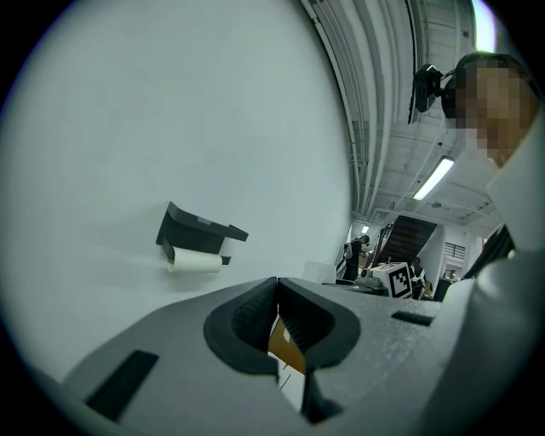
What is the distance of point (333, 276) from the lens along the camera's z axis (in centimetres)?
21.2

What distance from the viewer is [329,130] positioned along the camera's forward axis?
0.85 metres

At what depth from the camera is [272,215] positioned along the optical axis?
0.51 meters

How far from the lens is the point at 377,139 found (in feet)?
4.30

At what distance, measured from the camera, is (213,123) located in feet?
0.82

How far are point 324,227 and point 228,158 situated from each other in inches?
45.07

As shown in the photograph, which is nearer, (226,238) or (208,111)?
(208,111)

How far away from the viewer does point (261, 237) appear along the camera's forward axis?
48.4 centimetres

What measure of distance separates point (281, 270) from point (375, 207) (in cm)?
378.9

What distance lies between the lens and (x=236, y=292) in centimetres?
7.6

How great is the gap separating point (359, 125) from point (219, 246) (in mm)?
1836

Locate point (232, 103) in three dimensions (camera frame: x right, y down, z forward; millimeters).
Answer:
(-108, -302, 268)

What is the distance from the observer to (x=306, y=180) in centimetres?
69.3

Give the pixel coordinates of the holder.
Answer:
[197, 229]

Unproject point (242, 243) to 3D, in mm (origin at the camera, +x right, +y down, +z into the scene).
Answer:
(-104, 88, 415)

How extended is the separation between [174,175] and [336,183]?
1.41 meters

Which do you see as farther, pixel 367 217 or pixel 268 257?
pixel 367 217
